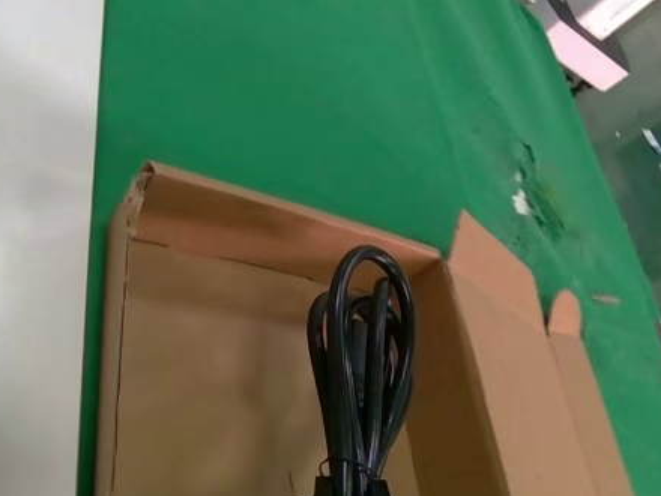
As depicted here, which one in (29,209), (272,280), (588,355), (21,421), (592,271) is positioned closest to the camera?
(21,421)

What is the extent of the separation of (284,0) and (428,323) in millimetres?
278

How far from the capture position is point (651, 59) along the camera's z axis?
15.081 feet

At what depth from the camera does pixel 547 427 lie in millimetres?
367

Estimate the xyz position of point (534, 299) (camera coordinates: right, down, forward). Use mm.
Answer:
(154, 40, 448)

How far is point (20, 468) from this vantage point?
200 millimetres

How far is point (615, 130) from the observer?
3309 mm

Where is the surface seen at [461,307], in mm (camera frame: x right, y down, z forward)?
(73, 33, 328)

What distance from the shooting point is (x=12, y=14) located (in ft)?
0.970

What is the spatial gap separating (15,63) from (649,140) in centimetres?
398.3

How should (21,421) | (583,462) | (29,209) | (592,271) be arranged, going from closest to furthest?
(21,421) < (29,209) < (583,462) < (592,271)

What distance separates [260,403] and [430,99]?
0.346 metres

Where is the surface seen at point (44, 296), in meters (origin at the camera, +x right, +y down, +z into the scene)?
(-0.117, 0.020, 0.236)

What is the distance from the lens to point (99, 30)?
1.070 ft

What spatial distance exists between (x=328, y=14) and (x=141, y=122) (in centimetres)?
23.5

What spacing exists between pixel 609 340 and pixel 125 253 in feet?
1.462

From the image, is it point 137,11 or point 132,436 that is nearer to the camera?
point 132,436

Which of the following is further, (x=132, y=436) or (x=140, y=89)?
(x=140, y=89)

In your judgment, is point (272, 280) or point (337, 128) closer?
point (272, 280)

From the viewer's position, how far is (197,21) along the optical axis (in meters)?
0.383

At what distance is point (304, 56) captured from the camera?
43.9 centimetres

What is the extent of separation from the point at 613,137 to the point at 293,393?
3.417 metres

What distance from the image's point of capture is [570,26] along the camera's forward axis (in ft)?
8.486
